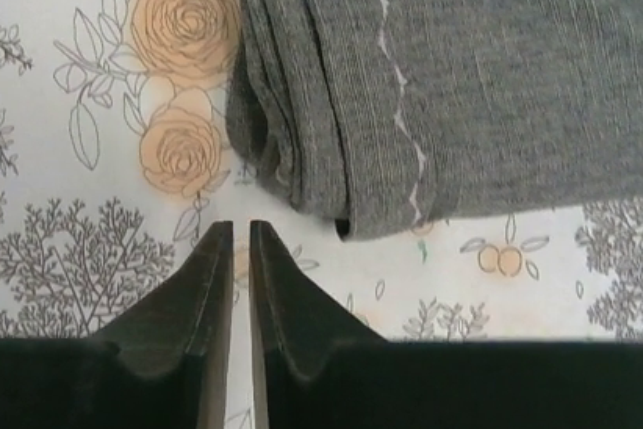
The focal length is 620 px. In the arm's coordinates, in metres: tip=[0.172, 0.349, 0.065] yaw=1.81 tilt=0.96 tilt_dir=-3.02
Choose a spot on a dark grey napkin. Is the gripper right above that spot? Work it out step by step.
Dark grey napkin: at (421, 80)
Going straight down, the gripper lands at: (217, 228)
Gap right in the picture ≈ 0.055 m
Gap up in the picture ≈ 0.043 m
Picture right, in the arm's axes = (cos(yaw), sin(yaw)) = (cos(1.81), sin(1.81)) = (-0.237, 0.972)
Picture up, in the arm's axes = (-sin(yaw), cos(yaw)) = (-0.972, -0.237)
Move = gap right * picture right + gap up * picture up = 0.055 * (-0.237, 0.972) + 0.043 * (-0.972, -0.237) = (-0.055, 0.043) m
Goal = tip + move = (0.172, 0.349) + (-0.055, 0.043) = (0.117, 0.392) m
Length of the move = sqrt((-0.055)^2 + 0.043^2) = 0.070 m
Lined up (within 0.02 m)? 0.070 >= 0.02, so no
